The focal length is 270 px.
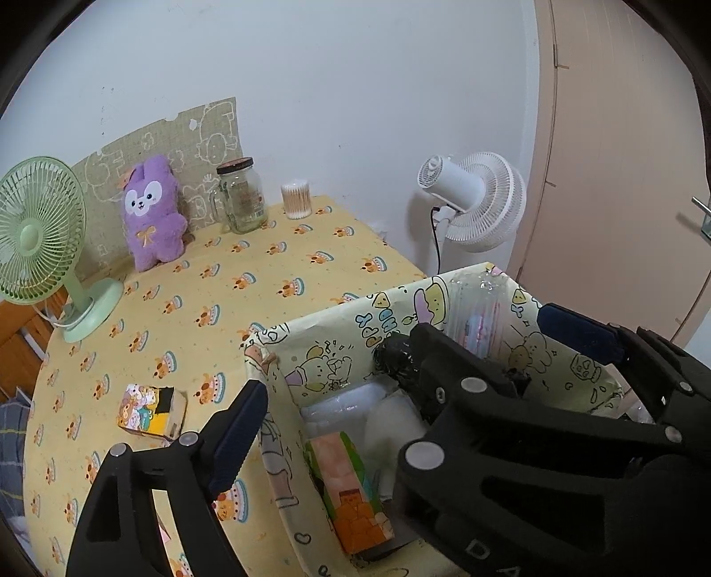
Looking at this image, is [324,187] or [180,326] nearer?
[180,326]

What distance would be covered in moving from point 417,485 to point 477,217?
68.5 centimetres

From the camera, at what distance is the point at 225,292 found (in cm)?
35.1

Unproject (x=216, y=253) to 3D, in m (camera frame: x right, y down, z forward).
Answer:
(-0.258, -0.103, 0.441)

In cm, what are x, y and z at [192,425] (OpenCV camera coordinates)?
(-15.7, 10.9, 20.7)

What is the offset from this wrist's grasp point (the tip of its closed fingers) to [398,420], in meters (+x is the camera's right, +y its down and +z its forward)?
(0.024, 0.032, 0.024)

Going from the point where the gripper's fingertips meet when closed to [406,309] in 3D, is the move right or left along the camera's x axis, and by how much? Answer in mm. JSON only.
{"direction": "right", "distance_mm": 33}

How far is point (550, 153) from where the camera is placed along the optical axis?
728 mm

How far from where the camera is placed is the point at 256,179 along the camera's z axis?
1.468ft

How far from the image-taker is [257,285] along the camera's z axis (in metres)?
0.36

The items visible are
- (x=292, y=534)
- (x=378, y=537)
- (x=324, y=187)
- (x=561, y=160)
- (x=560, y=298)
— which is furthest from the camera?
(x=560, y=298)

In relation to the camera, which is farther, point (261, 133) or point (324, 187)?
point (324, 187)

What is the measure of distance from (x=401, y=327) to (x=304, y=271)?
0.22 metres

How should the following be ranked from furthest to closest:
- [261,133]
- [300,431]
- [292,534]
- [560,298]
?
[560,298] > [261,133] > [300,431] > [292,534]

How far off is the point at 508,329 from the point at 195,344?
0.33m

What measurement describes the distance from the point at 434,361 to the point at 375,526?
0.09 m

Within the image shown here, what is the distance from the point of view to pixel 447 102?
594 millimetres

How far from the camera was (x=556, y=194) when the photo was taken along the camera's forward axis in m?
0.79

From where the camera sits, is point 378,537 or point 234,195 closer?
point 378,537

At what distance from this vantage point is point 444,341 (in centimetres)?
9.1

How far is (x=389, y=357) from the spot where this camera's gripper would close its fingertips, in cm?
4.8

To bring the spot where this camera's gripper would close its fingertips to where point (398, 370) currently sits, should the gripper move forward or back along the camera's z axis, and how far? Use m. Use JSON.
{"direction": "forward", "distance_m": 0.041}

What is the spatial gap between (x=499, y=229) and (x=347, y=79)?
19.95 inches

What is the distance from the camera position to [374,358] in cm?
19.9

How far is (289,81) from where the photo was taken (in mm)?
421

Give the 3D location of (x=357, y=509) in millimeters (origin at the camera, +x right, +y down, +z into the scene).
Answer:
(-1, 100, 111)

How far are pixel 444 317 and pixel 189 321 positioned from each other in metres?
0.31
